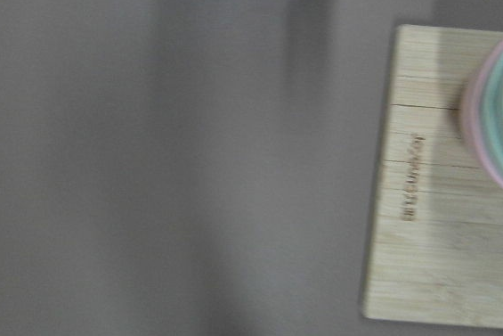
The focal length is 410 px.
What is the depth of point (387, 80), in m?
0.340
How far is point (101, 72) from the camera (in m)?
0.344
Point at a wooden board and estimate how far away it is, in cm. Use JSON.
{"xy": [443, 261], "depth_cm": 33.3}
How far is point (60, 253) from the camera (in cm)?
35.2
